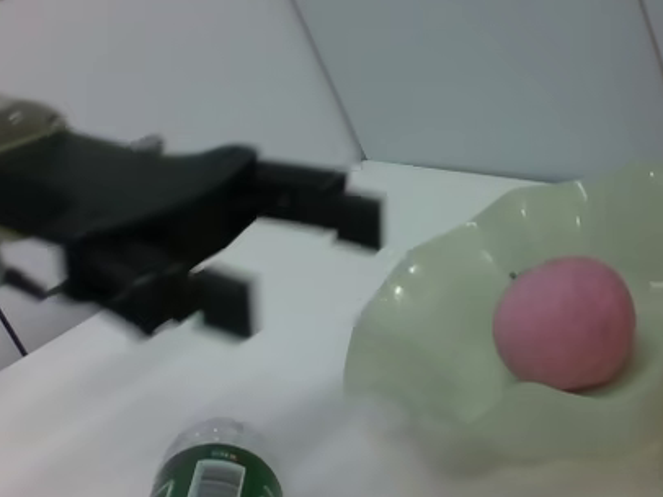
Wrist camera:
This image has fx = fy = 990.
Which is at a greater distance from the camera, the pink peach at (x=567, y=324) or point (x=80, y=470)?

Point (x=80, y=470)

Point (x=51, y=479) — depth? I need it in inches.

24.3 in

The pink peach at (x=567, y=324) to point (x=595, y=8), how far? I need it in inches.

9.1 in

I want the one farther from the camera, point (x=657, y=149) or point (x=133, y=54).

Point (x=133, y=54)

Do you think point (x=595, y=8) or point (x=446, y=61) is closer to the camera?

Point (x=595, y=8)

